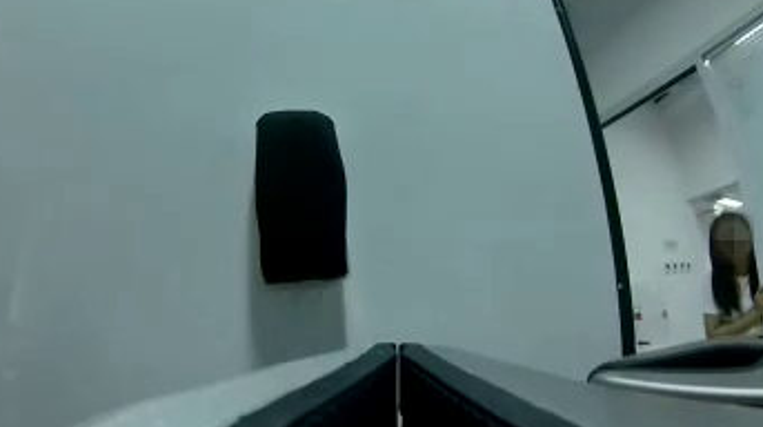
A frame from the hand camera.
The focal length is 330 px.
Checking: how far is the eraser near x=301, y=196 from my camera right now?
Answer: Approximately 20.0 cm.
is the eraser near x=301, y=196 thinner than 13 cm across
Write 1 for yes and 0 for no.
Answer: 1
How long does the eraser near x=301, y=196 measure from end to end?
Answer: Approximately 10.9 cm.
